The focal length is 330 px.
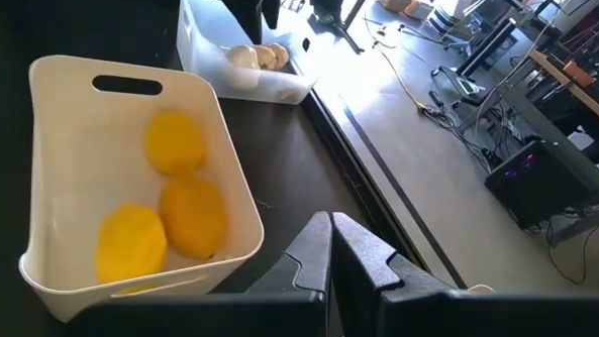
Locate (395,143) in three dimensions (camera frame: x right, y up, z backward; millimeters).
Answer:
(692, 179, -2374)

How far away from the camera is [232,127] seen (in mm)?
419

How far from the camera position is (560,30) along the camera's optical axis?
269.9cm

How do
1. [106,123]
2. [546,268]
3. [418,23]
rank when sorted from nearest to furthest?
[106,123]
[546,268]
[418,23]

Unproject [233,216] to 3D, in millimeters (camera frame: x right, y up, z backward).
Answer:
(-53, -39, -267)

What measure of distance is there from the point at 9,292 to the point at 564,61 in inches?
130.79

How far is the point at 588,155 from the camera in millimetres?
2572

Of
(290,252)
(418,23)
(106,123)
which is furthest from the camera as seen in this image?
(418,23)

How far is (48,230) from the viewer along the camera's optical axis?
0.805 feet

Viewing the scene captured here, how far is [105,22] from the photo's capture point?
43.6cm

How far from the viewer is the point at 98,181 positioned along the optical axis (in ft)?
0.948

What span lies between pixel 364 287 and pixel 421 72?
12.956 ft

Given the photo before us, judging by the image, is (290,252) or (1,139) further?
(1,139)

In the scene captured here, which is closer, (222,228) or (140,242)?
(140,242)

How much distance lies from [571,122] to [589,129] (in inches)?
5.43

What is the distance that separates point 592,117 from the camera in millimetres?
2498

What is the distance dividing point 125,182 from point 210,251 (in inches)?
4.27

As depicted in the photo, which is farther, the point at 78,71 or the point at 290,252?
the point at 78,71

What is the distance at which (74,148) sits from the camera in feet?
0.968

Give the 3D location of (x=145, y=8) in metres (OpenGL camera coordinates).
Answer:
(-0.233, 0.243, -0.499)

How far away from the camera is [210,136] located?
31.0 centimetres

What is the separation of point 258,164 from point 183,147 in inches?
4.29

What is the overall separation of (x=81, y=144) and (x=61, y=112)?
32mm
